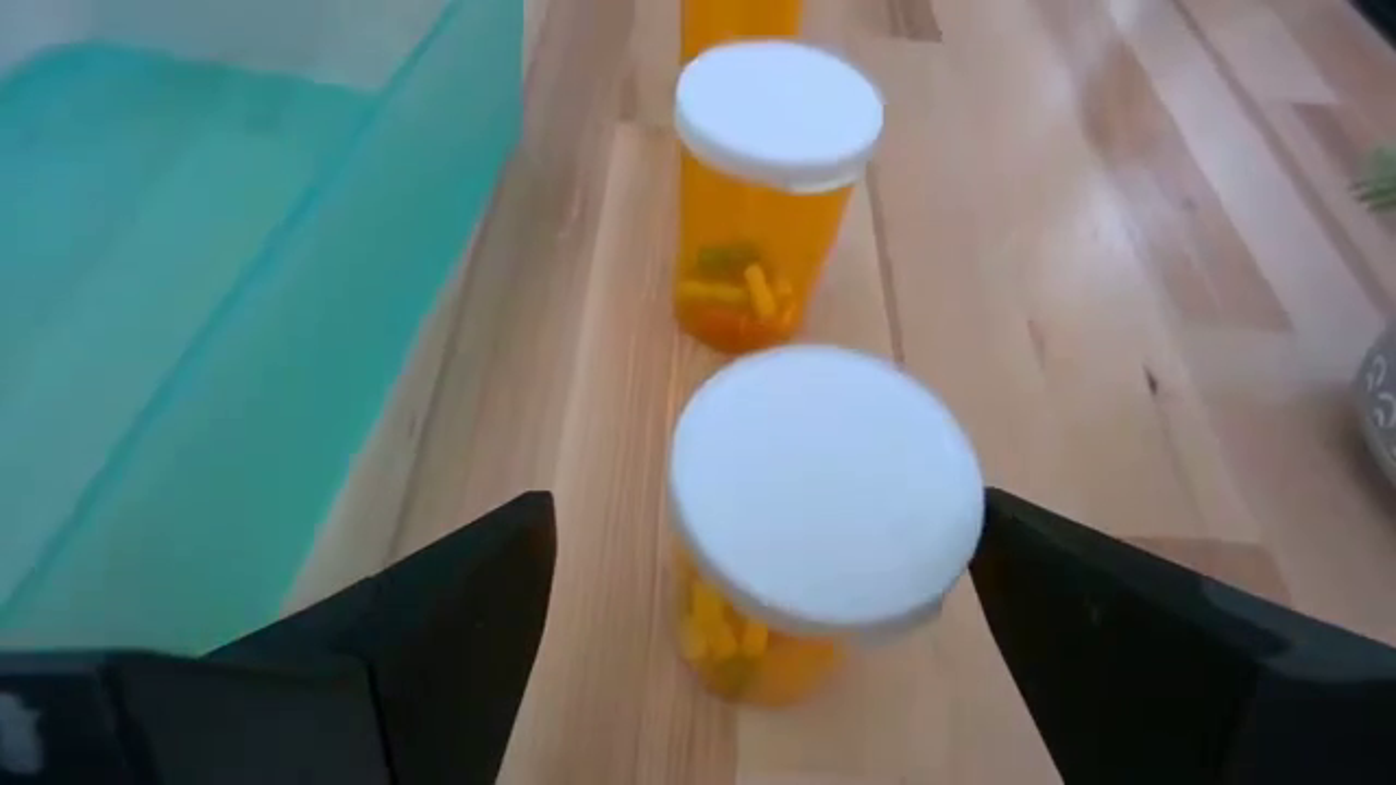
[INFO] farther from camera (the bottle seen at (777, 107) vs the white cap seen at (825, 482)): the bottle
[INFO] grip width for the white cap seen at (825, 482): 4.4 cm
